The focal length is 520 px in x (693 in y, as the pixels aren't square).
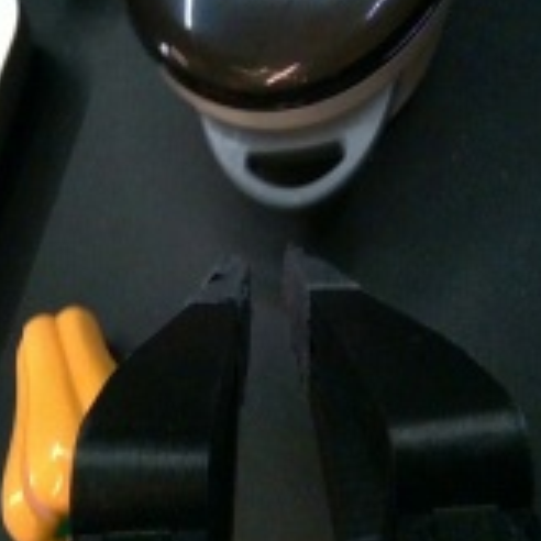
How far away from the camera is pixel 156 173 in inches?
8.44

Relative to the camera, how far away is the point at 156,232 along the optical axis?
21.1cm

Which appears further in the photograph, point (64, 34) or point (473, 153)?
point (64, 34)

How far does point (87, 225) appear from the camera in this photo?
21.8 centimetres

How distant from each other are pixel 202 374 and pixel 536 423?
0.429ft

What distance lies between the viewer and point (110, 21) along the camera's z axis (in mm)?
230

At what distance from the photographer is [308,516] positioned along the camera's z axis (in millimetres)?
185

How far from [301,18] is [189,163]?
94 mm

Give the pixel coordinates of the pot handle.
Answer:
[278,159]

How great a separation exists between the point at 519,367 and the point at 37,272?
0.189 meters

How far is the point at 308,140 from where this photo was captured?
0.481 feet

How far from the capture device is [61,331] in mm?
183

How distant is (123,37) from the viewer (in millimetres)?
227

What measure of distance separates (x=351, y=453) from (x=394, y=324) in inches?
1.03

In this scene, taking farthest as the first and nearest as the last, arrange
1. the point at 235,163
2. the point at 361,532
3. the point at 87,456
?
the point at 235,163 → the point at 361,532 → the point at 87,456

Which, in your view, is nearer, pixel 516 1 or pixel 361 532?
pixel 361 532

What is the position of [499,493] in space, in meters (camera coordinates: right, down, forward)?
(0.032, 0.023, 0.075)

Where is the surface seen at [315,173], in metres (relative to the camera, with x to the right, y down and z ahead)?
(0.013, -0.022, 0.154)
